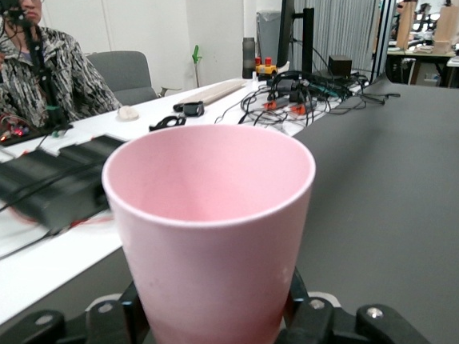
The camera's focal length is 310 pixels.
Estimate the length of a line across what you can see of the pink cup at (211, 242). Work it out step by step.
Real size ≈ 5.4 cm
Endpoints: (122, 242), (299, 242)
Size in the image = 299 - 122 = 177 px
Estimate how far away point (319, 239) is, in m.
0.444
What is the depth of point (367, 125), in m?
0.893
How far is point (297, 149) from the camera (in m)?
0.116
